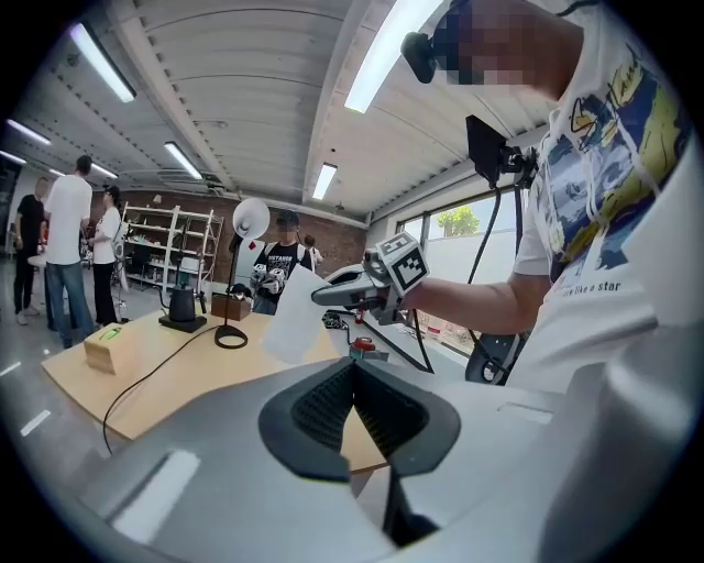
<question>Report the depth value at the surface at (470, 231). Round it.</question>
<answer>2.1 meters.</answer>
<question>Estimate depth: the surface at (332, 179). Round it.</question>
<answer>2.9 meters.</answer>
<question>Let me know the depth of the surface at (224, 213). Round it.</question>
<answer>3.4 meters.</answer>
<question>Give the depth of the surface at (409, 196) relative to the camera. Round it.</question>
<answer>2.8 meters.</answer>
